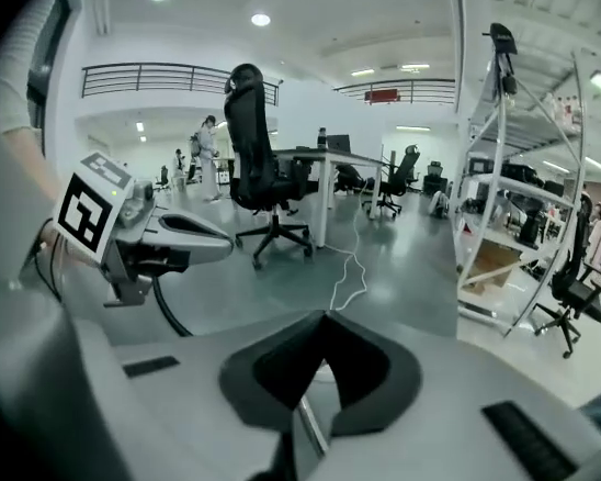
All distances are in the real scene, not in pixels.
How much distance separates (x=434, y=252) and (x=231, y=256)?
1.698 meters

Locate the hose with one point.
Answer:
(167,311)

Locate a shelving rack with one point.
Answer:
(503, 203)

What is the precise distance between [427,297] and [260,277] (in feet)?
3.228

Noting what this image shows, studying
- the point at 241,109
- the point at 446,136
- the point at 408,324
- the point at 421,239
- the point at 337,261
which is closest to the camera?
the point at 408,324

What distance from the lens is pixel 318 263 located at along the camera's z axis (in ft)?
3.738

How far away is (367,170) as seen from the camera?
3796mm

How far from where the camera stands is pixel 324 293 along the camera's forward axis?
0.867 meters

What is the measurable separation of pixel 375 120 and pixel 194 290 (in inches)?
186.08

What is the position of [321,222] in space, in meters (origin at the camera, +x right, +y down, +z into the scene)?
(0.165, -0.141, 1.272)

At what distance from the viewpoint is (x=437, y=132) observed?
3807mm

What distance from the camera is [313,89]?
12.750 ft

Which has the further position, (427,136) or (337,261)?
(427,136)

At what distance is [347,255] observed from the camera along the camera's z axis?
1221 mm

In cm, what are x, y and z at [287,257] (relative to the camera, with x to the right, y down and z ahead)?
(-9.3, 12.5, 121.8)

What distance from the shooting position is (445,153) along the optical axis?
387.7cm

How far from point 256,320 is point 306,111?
18.240 feet

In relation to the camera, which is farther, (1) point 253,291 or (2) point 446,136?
(2) point 446,136

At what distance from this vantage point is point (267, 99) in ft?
16.277
